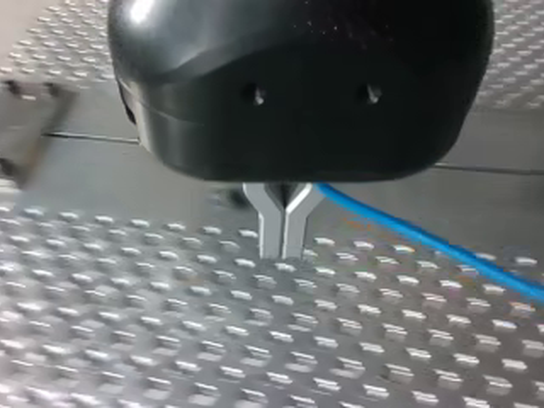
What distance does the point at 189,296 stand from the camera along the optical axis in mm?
247

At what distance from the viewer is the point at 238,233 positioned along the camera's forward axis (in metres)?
0.276

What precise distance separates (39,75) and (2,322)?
21.5cm

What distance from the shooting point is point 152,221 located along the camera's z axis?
28.1 cm

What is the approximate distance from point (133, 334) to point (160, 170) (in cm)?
11.1

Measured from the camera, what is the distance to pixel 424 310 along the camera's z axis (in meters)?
0.246

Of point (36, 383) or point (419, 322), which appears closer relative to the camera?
point (36, 383)

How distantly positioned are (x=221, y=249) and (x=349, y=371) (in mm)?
89

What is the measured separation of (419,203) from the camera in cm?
29.6

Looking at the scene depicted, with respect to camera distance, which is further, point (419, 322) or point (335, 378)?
point (419, 322)

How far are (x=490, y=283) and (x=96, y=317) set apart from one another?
191mm

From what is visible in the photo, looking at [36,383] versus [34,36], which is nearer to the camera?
[36,383]

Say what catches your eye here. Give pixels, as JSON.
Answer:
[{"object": "blue cable", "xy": [454, 255]}]

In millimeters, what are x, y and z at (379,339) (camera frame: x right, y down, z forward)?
(49, 61, 234)

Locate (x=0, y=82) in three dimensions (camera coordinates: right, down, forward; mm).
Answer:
(-195, -87, 366)

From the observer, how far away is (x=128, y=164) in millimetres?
314

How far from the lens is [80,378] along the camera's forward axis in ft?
0.711

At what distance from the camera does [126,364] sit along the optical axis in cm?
22.2
